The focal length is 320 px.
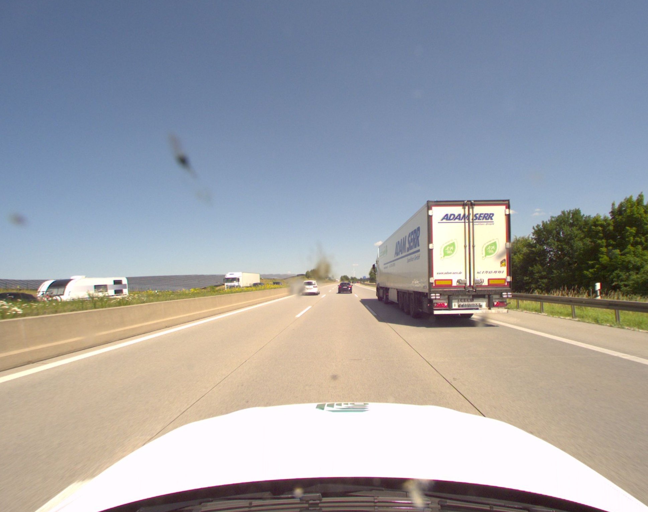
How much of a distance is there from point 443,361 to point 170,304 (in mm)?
10163

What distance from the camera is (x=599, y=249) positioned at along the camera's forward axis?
116ft

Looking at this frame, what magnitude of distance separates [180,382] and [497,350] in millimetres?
6122

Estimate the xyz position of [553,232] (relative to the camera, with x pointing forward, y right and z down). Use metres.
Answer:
(41.69, 30.24, -2.96)

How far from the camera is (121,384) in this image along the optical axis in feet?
16.2

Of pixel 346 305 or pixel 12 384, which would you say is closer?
pixel 12 384

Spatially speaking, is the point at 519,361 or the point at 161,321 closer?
the point at 519,361

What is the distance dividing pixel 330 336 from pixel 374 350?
2060 millimetres

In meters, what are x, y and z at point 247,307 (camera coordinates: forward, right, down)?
(19.78, -4.60, 3.15)

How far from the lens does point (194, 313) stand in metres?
13.8

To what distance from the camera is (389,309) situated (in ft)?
55.6

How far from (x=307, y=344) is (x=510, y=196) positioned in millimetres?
7010

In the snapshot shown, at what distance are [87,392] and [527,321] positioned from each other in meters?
12.3

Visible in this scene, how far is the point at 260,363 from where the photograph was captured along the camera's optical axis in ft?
19.7

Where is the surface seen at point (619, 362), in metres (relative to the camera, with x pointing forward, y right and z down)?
(5.40, 5.23, 1.86)

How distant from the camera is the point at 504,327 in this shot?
9.68 metres

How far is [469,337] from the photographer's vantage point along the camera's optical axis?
27.1 ft

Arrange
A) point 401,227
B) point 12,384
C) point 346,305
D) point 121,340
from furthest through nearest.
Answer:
1. point 346,305
2. point 401,227
3. point 121,340
4. point 12,384

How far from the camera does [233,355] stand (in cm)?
682

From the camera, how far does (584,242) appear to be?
40908 millimetres

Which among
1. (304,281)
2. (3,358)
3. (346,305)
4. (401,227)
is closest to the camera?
(3,358)

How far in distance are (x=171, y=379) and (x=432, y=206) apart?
8041 millimetres
